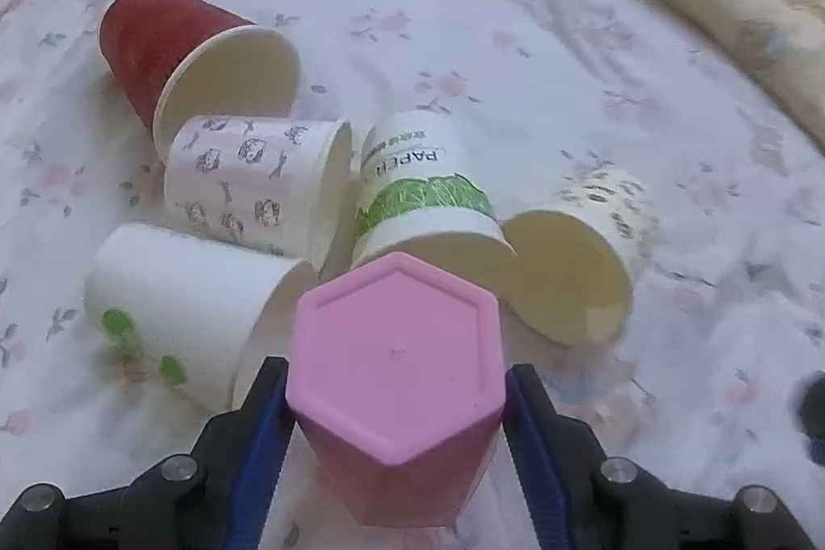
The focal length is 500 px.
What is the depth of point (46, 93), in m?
0.26
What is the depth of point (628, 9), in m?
0.37
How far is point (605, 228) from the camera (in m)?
0.19
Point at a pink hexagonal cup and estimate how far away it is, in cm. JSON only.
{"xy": [396, 380], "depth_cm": 9.9}
